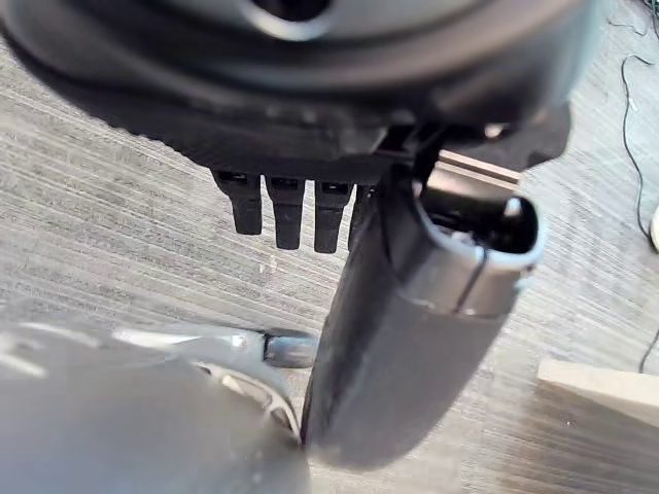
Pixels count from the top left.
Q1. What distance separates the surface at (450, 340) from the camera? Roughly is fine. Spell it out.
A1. six centimetres

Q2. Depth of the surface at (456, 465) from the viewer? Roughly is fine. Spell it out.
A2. seventy centimetres

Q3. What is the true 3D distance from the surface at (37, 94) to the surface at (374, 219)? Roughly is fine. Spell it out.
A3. seventy-one centimetres

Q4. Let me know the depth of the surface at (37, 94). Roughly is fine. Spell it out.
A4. fifty centimetres

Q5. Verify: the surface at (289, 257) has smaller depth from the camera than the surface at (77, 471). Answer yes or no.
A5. no

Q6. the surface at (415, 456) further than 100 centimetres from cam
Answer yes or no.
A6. no

